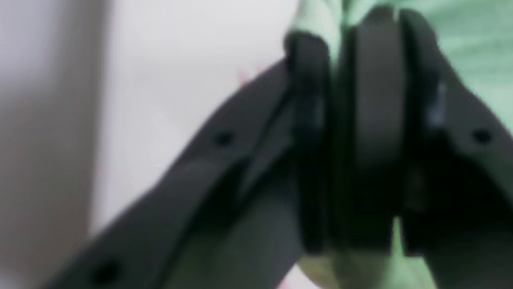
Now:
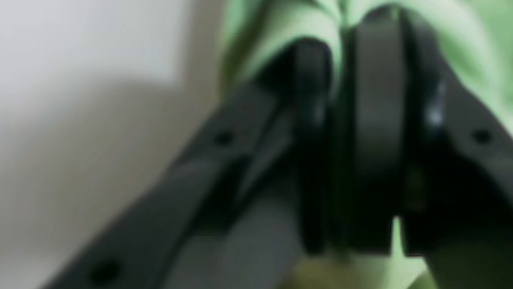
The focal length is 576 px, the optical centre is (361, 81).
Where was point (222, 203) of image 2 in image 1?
on the gripper
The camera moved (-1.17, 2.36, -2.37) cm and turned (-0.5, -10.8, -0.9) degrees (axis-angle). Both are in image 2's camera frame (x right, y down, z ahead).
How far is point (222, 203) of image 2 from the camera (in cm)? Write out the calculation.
Same point in image 1: it moves with the camera, so can't triangulate
Depth ≈ 7.7 cm
